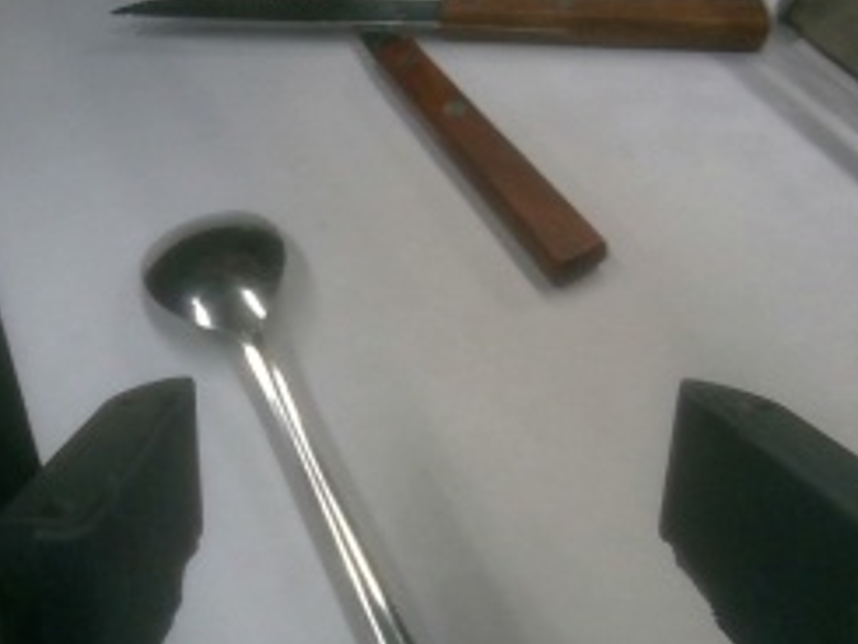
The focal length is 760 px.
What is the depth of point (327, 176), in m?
0.22
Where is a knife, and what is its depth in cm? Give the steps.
Pixel: (618, 19)
Endpoints: (131, 4), (768, 24)
Size in the image = sqrt((768 - 131)**2 + (24 - 4)**2) = 637 px
Physical size ~ 20.0 cm
Depth = focal length * physical size / size in the image = 760 * 20.0 / 637 = 23.9 cm
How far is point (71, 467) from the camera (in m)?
0.08
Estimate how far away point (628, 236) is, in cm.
19.9
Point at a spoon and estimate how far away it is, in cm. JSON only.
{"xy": [211, 278], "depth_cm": 18.9}
